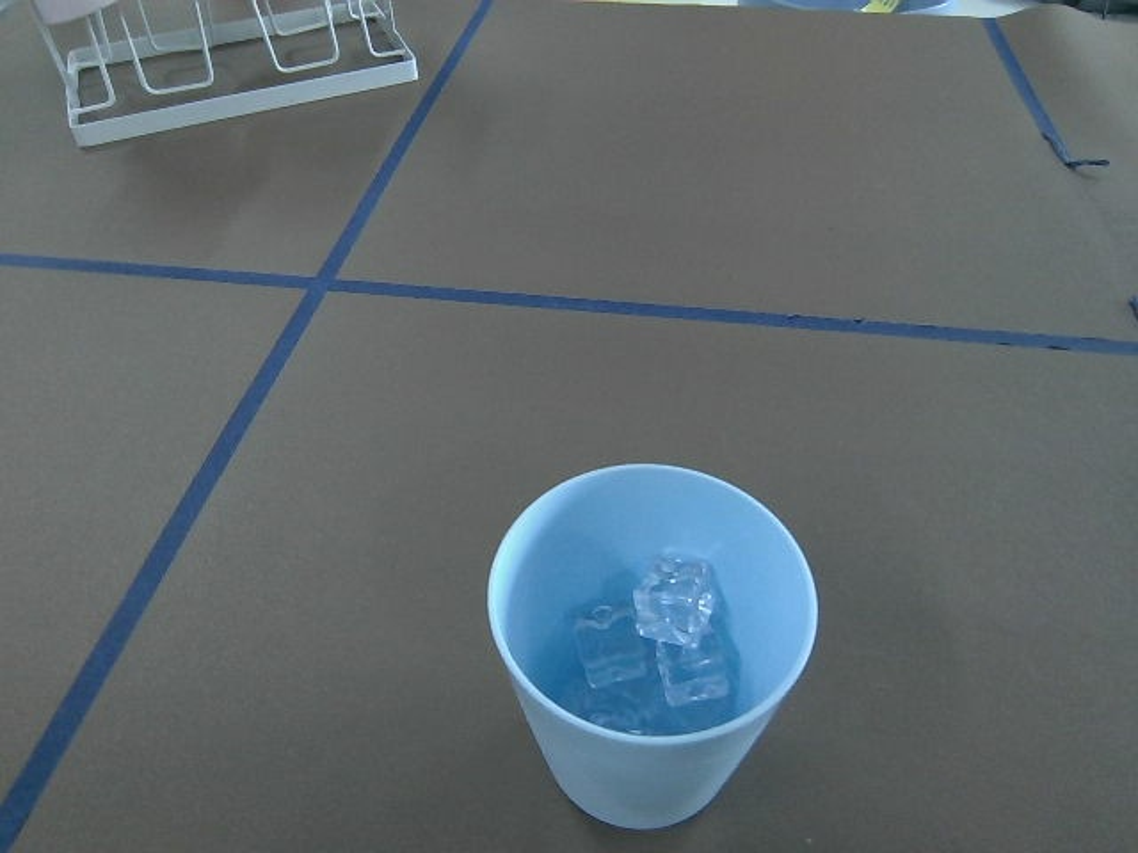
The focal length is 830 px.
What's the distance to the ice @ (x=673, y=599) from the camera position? 22.8 cm
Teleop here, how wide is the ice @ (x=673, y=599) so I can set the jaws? 2.3 cm
